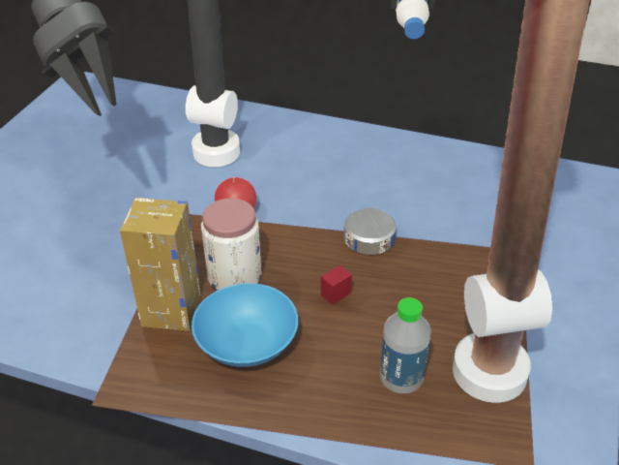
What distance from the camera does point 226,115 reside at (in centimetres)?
134.0

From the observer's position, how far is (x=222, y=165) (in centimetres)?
139.6

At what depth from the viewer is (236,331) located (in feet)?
3.579

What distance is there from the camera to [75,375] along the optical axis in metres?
1.038

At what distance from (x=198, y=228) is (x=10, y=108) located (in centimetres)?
175.3

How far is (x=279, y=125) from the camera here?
1505 mm

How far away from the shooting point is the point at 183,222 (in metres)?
1.011

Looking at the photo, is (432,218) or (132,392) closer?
(132,392)

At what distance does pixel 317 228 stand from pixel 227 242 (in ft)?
0.762

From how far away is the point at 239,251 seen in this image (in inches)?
43.03

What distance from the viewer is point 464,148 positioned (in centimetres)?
144.2

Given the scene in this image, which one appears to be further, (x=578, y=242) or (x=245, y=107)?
(x=245, y=107)

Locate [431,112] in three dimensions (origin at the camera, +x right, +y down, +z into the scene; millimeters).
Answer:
(438, -427, 2682)

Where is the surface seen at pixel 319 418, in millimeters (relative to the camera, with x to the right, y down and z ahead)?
(13, 243, 984)

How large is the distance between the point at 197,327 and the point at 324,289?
0.201 meters

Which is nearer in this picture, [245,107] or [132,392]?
[132,392]

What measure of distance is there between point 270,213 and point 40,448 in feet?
2.686
